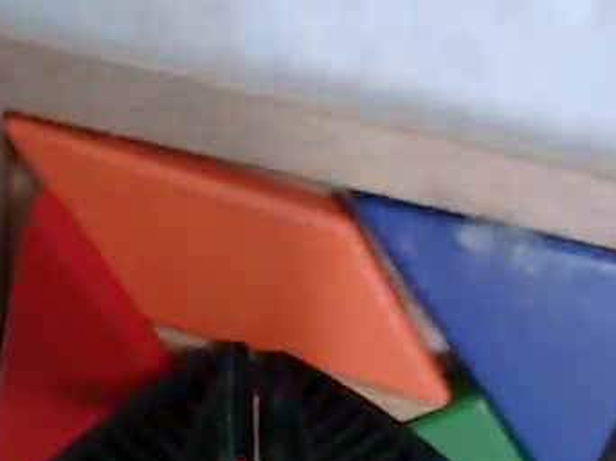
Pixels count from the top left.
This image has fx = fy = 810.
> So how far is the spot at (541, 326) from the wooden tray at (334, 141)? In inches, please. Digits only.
1.6
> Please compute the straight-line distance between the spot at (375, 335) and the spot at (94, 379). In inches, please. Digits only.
1.7
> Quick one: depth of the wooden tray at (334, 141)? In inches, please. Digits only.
4.1
